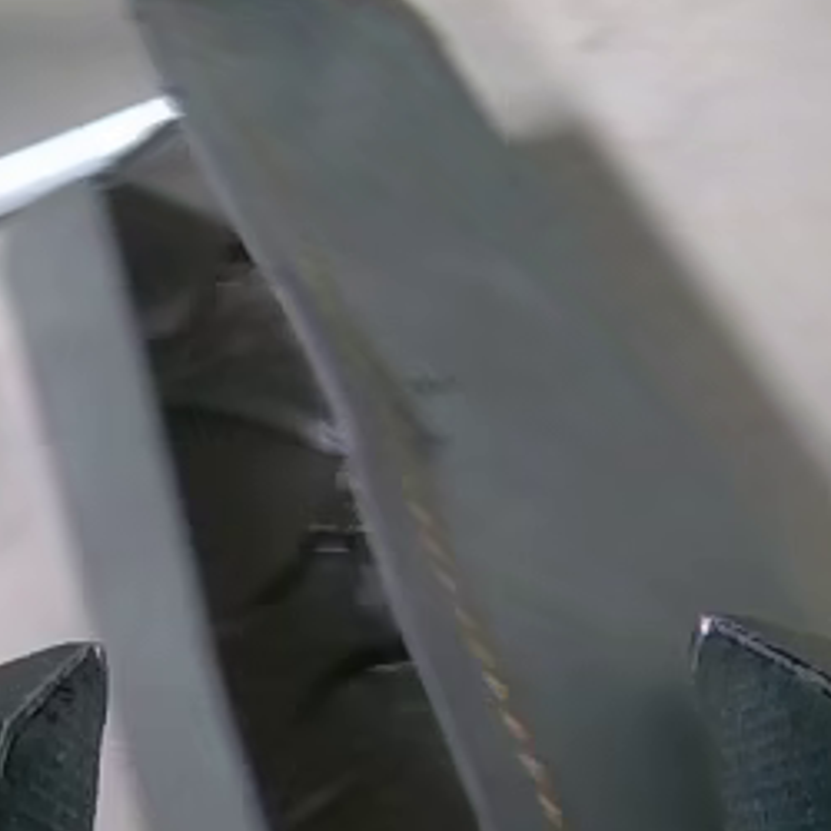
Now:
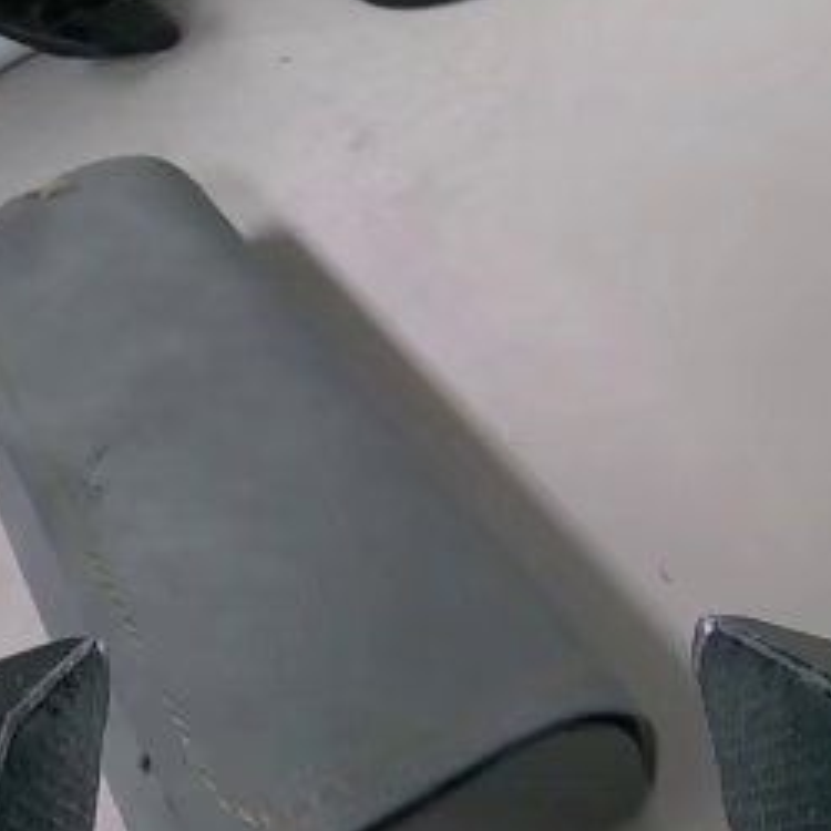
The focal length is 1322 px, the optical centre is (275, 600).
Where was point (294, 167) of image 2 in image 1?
[514, 62]
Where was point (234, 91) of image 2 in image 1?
out of view
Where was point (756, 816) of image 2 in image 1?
on the gripper
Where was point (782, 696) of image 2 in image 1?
on the gripper
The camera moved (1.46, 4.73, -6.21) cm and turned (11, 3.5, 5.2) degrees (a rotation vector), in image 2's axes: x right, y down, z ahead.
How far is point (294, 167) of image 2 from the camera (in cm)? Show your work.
In image 1: (514, 62)
Lens distortion: small
With the camera's turn undone = (514, 62) rotated by (-11, -3.5, -5.2) degrees = (385, 328)
Disparity in y = 328 - 167 = 161 px
Pixels from centre = 328 - 600 = -272 px
Depth = (focal length * move down - pixels from centre * move ahead) / disparity = (1322 * 4.73 - (-272) * (-6.21)) / 161 = (6253.06 - 1689.12) / 161 = 4563.94 / 161 = 28.3 cm
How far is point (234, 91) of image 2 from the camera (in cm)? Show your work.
In image 1: out of view, so can't triangulate
Estimated depth ≈ 31.2 cm
